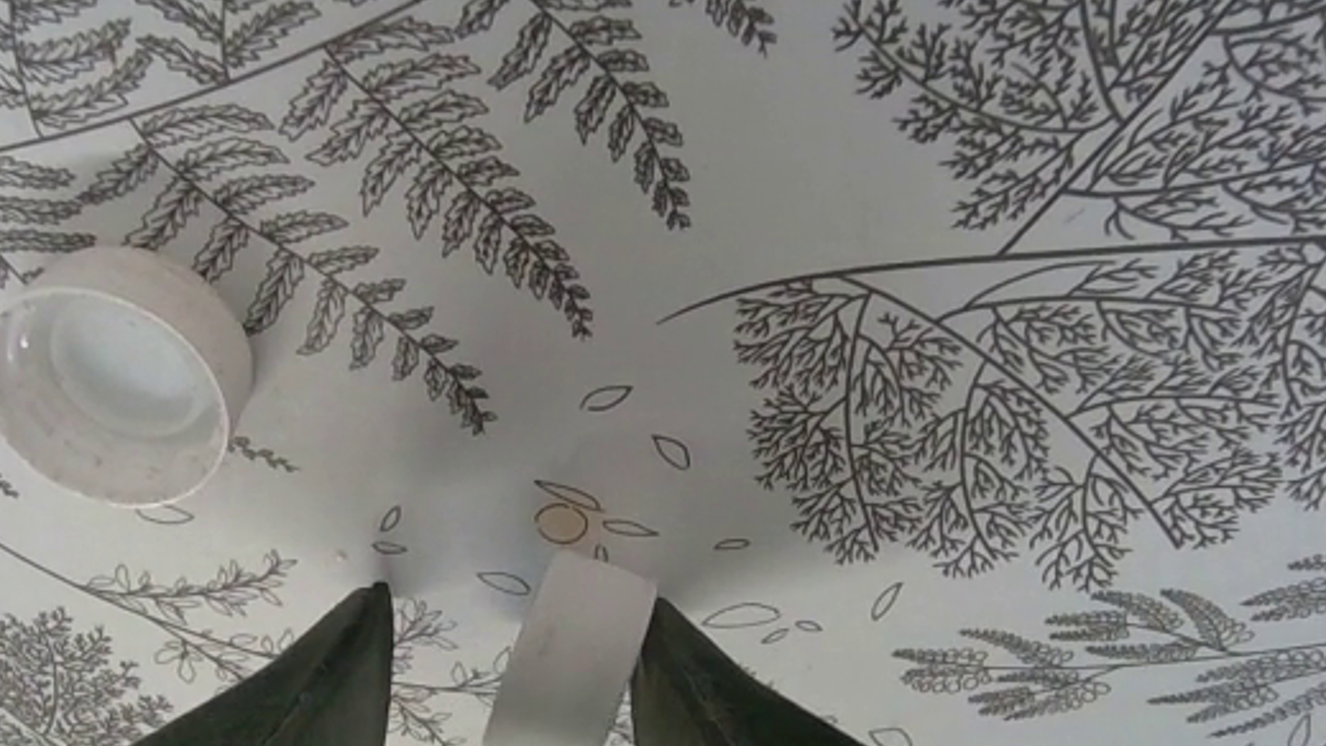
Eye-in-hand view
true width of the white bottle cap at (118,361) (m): 0.032
